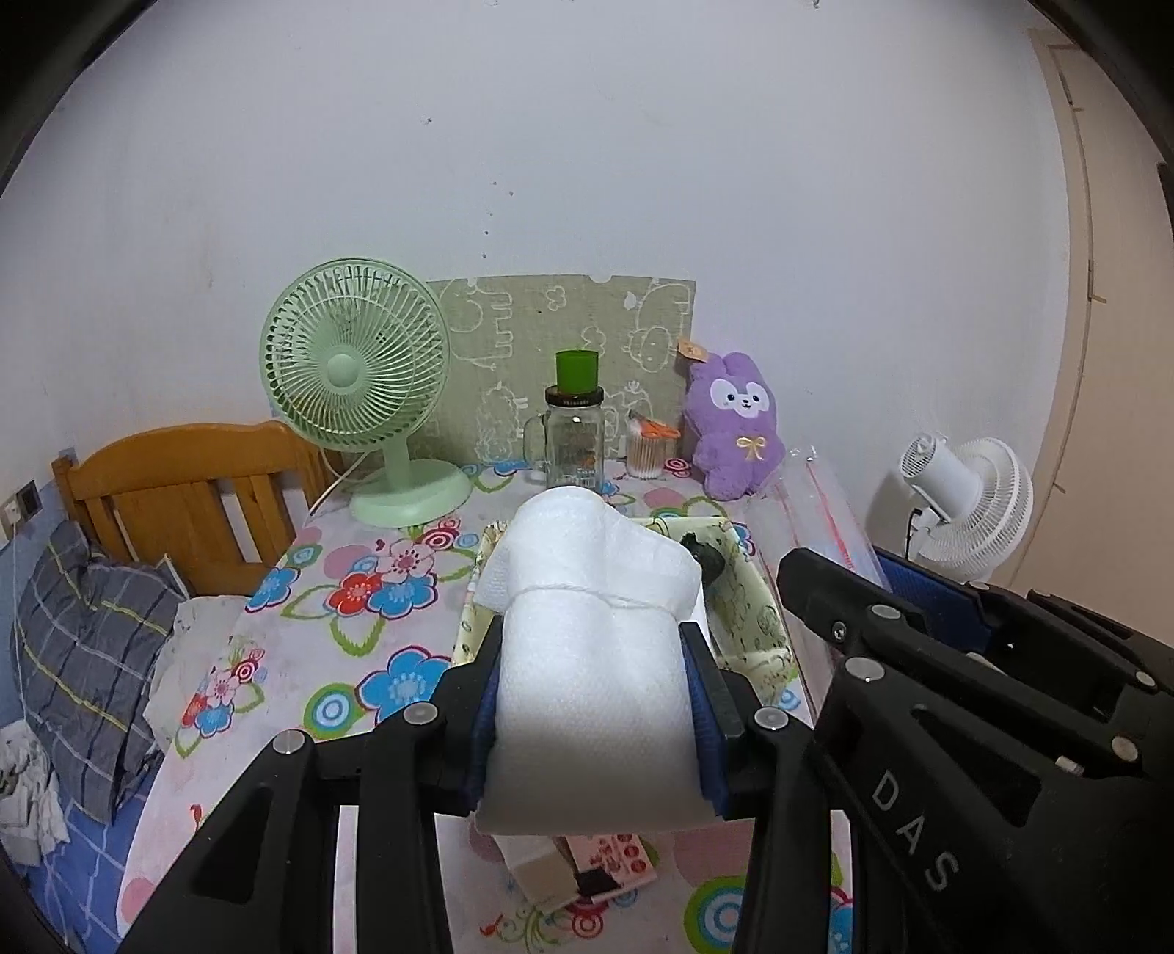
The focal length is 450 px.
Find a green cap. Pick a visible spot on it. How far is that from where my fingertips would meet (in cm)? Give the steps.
Where the fingertips would meet: pixel (591, 630), depth: about 13.1 cm
Green cap: pixel (577, 369), depth: about 51.0 cm
Ahead = object depth - fingertip depth = 51.0 - 13.1 = 37.9 cm
Right of the fingertips: about -1.7 cm
Down from the fingertips: about -20.2 cm
Straight-line distance = sqrt(ahead^2 + right^2 + down^2) = sqrt(37.9^2 + (-1.7)^2 + (-20.2)^2) = 43.0 cm
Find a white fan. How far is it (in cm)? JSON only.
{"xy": [976, 488], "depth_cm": 58.5}
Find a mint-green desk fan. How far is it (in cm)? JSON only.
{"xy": [356, 339], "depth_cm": 37.0}
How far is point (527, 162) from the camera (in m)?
0.48
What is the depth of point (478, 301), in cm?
57.6
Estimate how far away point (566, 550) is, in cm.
10.7
